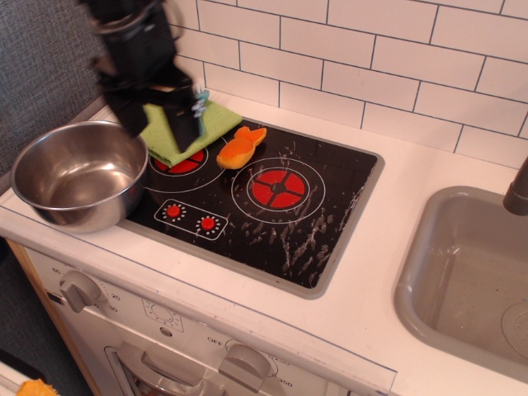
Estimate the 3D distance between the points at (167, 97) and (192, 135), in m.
0.041
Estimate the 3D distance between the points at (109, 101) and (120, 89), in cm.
1.4
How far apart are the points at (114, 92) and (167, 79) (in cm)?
6.2
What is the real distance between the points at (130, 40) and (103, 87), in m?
0.068
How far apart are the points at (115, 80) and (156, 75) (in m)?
0.052
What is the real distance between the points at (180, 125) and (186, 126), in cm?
1.9
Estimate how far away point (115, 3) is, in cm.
33.4
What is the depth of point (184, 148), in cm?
40.8
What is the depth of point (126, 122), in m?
0.428
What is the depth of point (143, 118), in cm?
44.4
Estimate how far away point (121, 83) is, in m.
0.411
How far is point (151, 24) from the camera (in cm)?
36.4
